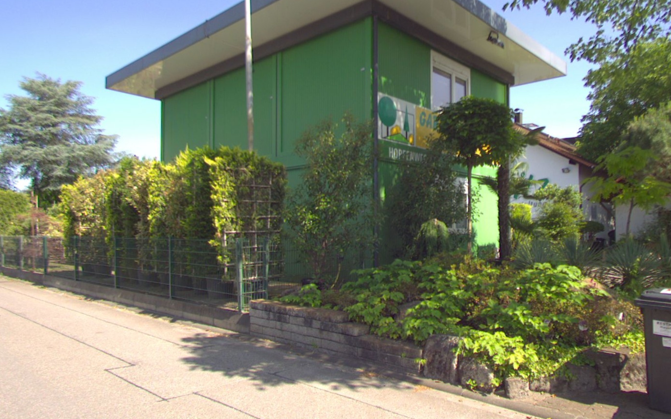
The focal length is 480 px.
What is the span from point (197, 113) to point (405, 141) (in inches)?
275

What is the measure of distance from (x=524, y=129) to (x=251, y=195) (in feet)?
21.8

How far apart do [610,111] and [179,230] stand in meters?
28.6

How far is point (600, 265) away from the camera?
6.83 metres

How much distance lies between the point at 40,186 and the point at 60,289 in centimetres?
4555

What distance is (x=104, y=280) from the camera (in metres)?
12.5

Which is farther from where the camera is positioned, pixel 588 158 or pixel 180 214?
pixel 588 158

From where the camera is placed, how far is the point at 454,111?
9.62 m

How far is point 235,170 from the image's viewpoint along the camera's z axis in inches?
308

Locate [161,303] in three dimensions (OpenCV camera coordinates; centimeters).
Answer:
(-312, 166, 893)

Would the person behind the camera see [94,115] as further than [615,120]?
Yes

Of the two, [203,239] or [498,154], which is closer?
[203,239]

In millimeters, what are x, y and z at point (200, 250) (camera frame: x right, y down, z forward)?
(-2315, 693, 8506)

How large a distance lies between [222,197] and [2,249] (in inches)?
563

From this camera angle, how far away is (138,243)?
10.2 meters

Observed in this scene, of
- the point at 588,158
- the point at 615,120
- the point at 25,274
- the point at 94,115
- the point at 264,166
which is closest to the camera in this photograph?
the point at 264,166

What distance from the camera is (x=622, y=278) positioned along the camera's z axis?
6.66m

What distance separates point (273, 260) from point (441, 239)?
9.40ft

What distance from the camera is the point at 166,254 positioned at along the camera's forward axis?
9.64 meters

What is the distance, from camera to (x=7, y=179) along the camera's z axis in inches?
2204

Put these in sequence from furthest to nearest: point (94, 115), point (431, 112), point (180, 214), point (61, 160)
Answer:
point (94, 115), point (61, 160), point (431, 112), point (180, 214)

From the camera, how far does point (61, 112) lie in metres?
52.2

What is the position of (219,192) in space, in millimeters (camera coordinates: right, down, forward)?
(-1762, -246, 7580)
